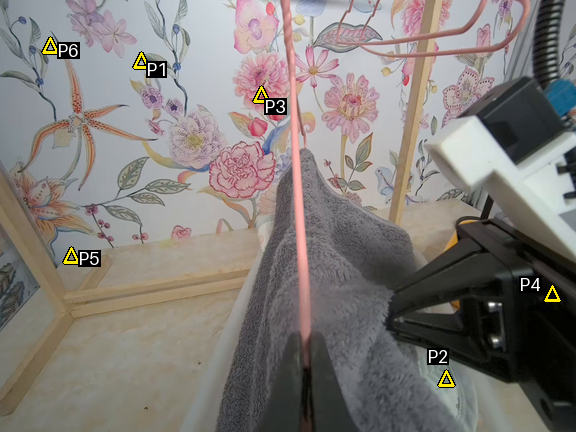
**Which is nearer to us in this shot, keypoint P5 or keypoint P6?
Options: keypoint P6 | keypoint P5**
keypoint P6

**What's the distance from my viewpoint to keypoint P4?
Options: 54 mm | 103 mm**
103 mm

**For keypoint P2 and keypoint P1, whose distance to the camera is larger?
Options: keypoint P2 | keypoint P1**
keypoint P1

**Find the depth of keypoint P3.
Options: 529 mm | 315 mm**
529 mm

